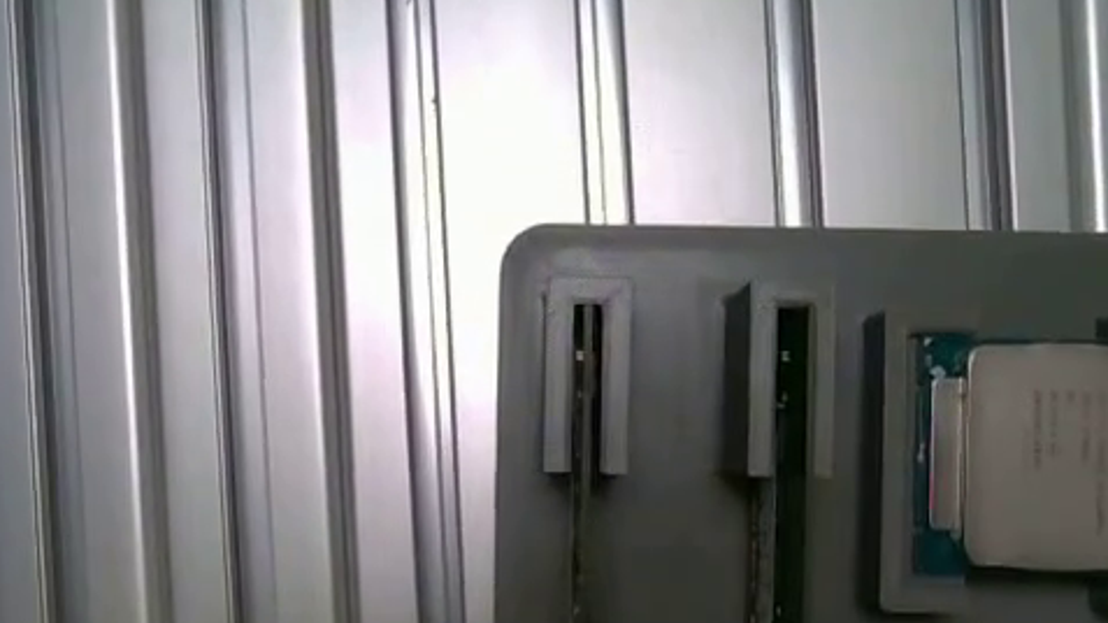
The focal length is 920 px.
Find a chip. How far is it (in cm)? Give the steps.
Position in the image: (1060, 452)
Edges: (1053, 570), (1058, 342)
Size in the image = sqrt((1058 - 1053)^2 + (570 - 342)^2) = 228 px
Physical size ≈ 4.2 cm
Depth = focal length * physical size / size in the image = 920 * 4.2 / 228 = 16.9 cm
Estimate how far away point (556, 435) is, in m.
0.16
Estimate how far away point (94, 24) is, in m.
0.20
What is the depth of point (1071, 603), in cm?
18.2
